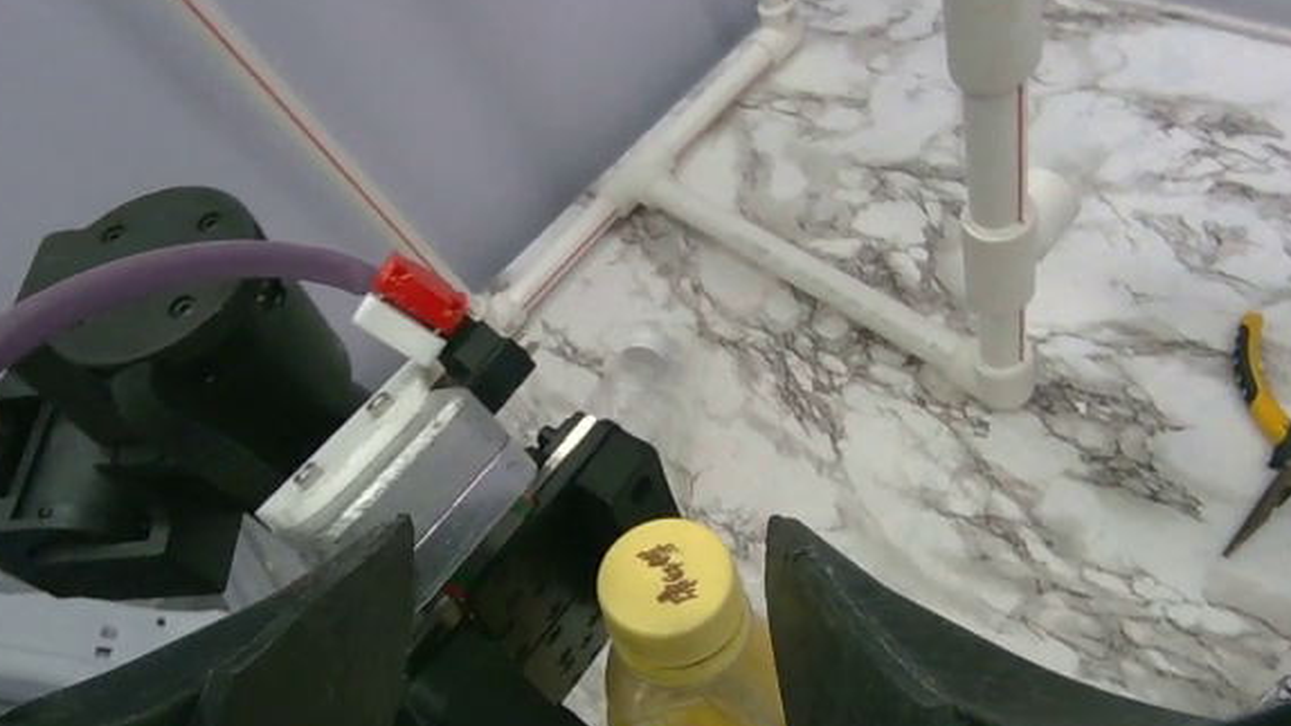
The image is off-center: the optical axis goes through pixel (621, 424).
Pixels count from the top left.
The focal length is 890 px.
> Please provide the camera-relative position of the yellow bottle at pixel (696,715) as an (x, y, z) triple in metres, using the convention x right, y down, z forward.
(0.017, 0.066, 0.199)
